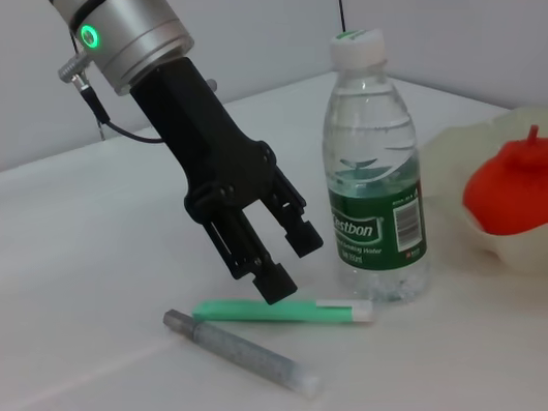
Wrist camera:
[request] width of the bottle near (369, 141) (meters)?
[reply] Approximately 0.056 meters
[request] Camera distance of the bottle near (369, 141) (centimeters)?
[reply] Approximately 37.7 centimeters
